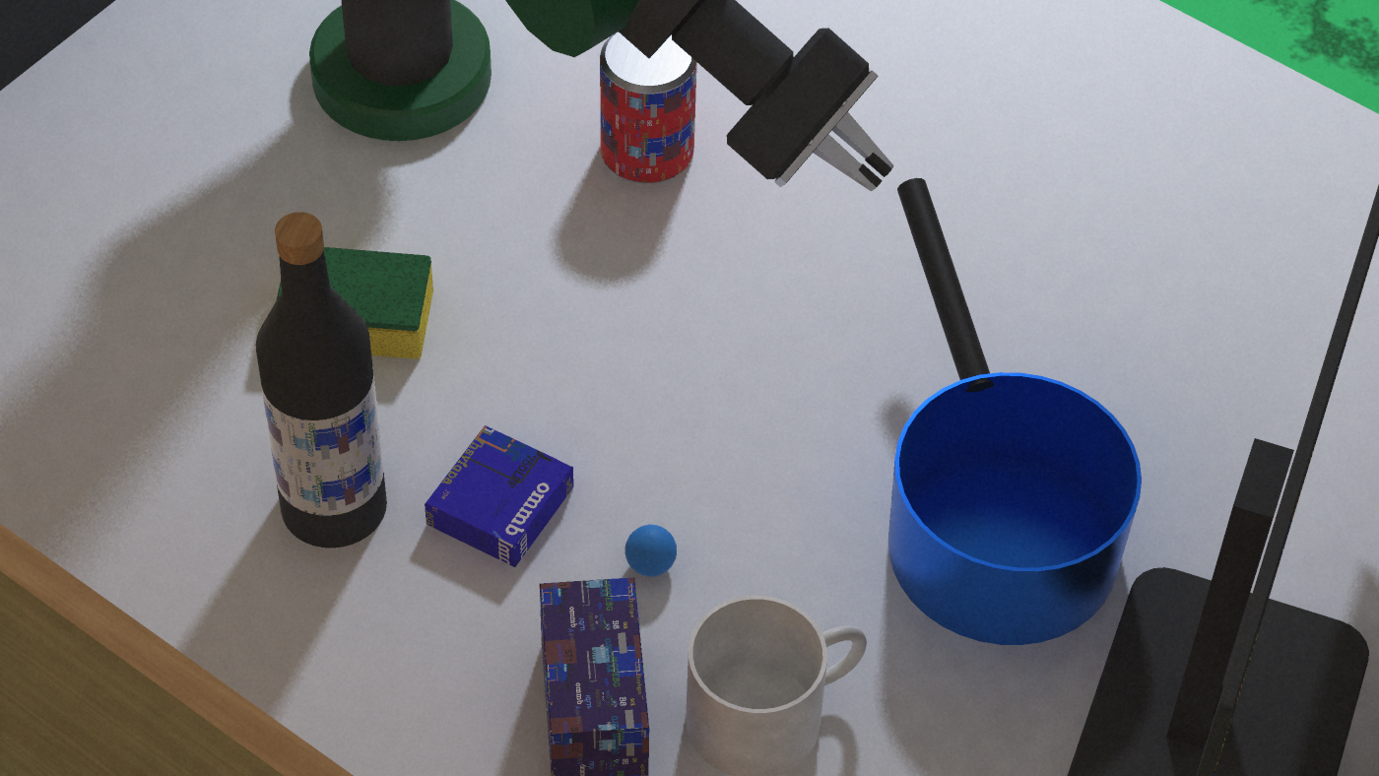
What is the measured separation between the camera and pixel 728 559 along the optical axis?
207.7cm

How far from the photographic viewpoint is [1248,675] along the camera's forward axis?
2015 mm

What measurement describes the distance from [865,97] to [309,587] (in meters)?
0.63

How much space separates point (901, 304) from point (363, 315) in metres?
0.41

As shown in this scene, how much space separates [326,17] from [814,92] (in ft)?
2.07

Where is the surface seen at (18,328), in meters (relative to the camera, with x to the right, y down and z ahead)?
(-0.503, -0.045, 2.192)

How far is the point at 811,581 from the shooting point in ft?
6.78

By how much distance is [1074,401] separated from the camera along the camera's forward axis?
2.06m

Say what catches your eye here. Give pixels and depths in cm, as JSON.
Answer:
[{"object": "box", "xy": [499, 495], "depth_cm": 207.4}, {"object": "can", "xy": [646, 110], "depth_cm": 222.4}]

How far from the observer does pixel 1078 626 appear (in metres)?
2.05

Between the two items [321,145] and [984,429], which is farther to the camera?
[321,145]

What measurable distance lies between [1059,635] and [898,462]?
16.9 centimetres

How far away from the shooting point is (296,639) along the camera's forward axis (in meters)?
2.03

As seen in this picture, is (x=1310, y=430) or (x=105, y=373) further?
(x=105, y=373)

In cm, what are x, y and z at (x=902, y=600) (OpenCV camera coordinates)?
(15.0, 14.9, 205.9)

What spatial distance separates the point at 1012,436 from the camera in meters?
2.12

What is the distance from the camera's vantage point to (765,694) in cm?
200.4

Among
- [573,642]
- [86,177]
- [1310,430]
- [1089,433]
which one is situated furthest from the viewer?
[86,177]
